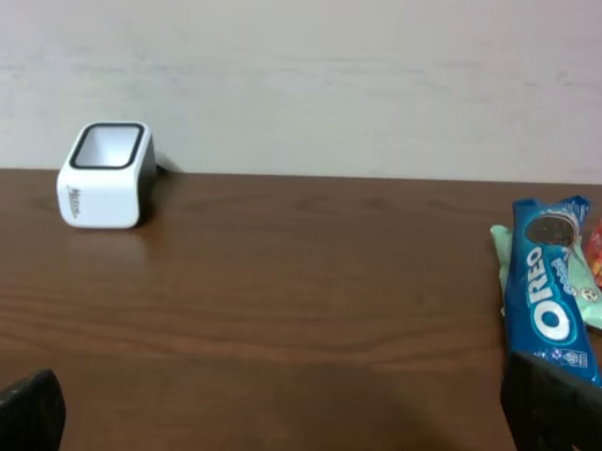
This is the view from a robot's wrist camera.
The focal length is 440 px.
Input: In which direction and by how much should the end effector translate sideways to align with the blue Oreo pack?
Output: Right by 19.0 cm.
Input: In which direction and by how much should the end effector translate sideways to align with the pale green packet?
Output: Right by 25.3 cm.
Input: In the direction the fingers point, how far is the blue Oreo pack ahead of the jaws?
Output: 17.8 cm.
